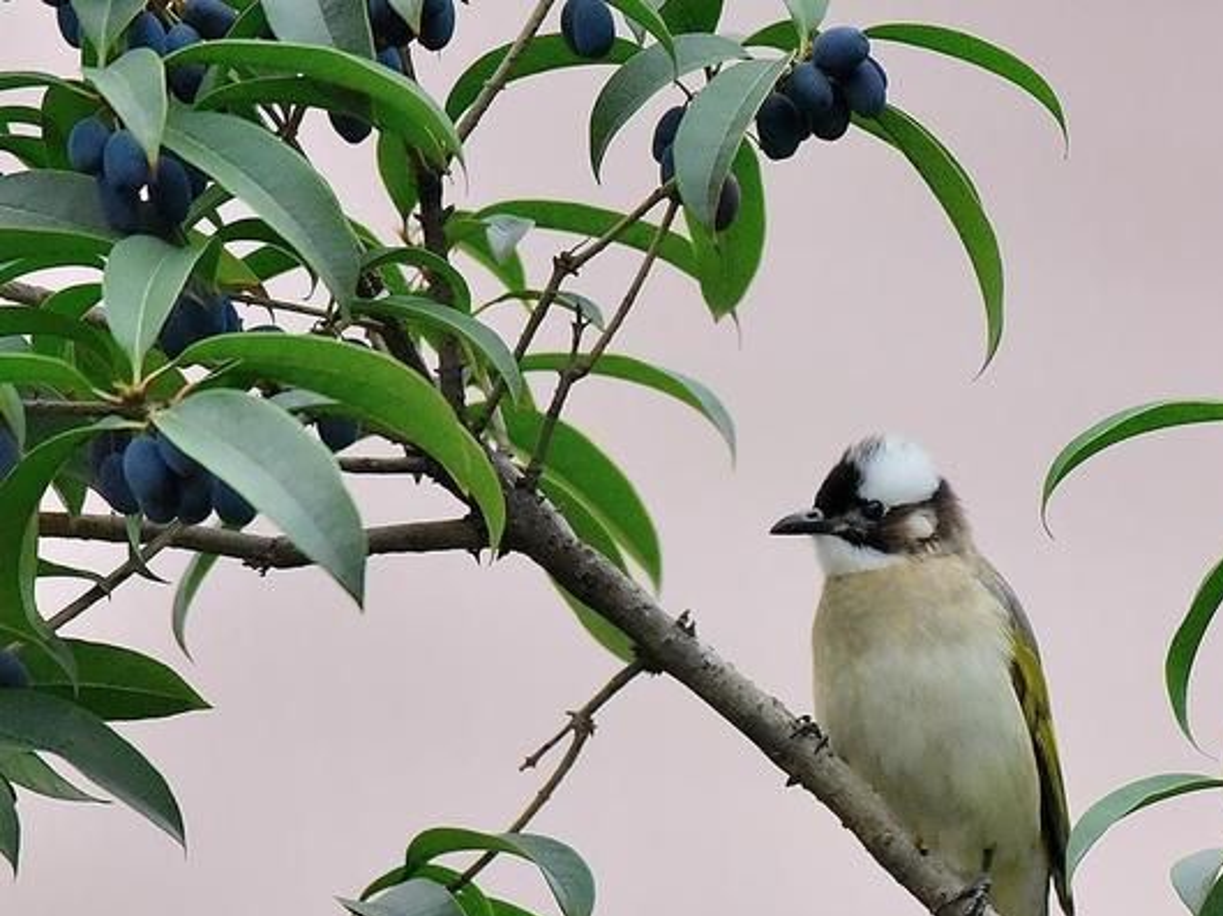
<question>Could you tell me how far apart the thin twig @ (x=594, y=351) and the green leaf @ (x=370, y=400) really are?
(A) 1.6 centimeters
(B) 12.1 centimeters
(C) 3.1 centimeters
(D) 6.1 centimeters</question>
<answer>B</answer>
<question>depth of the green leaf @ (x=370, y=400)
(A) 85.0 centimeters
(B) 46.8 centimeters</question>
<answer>A</answer>
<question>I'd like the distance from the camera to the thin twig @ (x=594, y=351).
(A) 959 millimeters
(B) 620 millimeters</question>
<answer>A</answer>
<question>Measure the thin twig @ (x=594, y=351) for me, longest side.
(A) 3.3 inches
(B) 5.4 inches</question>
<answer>A</answer>
